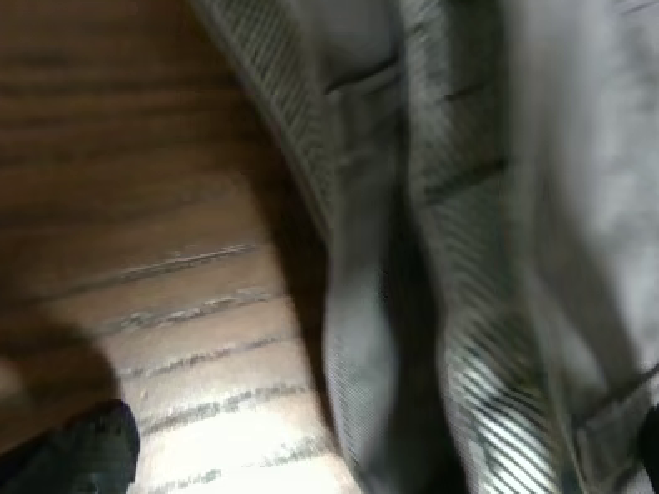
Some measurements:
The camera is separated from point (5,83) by 9.2 cm.
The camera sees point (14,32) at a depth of 9.2 cm.
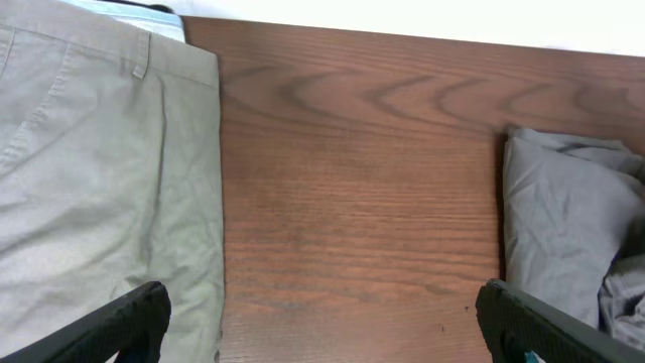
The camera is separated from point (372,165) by 40.3 cm.
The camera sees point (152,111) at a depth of 33.0 cm.
